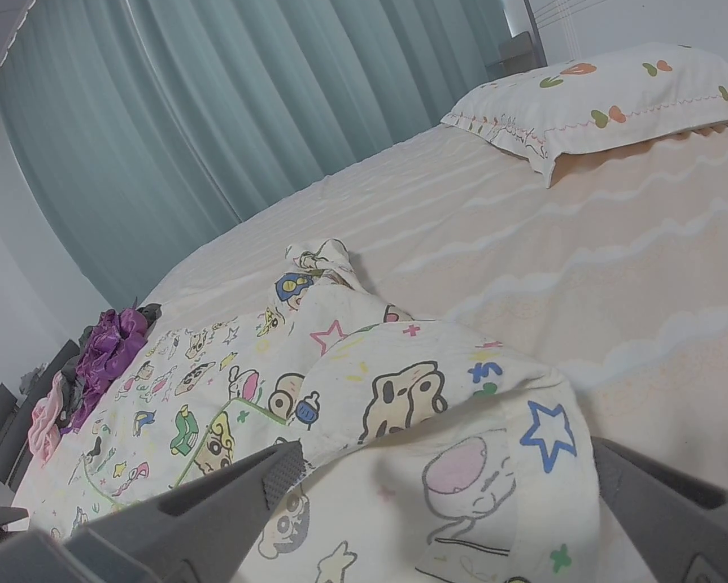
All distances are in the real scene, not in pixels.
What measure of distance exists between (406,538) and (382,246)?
27.0 cm

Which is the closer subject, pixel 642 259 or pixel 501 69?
pixel 642 259

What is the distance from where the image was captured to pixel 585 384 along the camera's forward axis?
3.82 inches

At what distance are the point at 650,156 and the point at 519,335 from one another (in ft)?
0.93

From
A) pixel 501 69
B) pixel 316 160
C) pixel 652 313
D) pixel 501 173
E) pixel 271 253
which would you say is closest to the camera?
pixel 652 313

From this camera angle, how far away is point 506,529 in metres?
0.07

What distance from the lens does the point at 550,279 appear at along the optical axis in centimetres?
15.3

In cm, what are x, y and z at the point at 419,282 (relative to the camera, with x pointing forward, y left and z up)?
(22.4, -4.3, 0.7)

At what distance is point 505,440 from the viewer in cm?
9.7

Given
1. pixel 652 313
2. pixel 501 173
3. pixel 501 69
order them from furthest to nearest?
pixel 501 69 → pixel 501 173 → pixel 652 313

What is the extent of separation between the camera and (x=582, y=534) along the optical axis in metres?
0.06

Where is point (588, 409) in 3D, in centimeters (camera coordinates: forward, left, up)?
(8.9, -8.8, -4.8)

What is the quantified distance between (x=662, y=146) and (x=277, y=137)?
1509 millimetres

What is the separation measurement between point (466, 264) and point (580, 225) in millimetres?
94

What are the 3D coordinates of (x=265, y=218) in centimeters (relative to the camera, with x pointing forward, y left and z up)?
(100.7, 34.8, 25.0)

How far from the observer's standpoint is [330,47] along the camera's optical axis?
3.616 ft

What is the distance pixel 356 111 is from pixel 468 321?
139.0 cm

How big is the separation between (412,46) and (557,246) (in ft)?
4.62

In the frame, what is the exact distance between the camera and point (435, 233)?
0.904ft

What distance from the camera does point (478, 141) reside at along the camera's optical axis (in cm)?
48.9

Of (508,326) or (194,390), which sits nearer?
(508,326)

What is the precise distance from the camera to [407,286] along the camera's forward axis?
22.8 cm

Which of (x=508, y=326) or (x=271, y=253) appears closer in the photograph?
(x=508, y=326)
